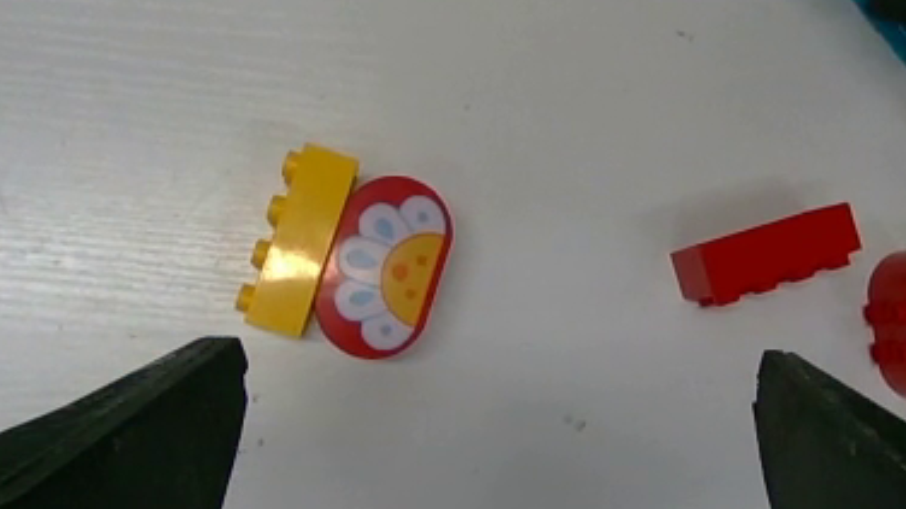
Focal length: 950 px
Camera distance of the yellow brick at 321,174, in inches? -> About 12.5in from the camera.
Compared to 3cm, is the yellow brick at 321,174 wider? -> No
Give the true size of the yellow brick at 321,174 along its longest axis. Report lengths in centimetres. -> close to 6.3cm
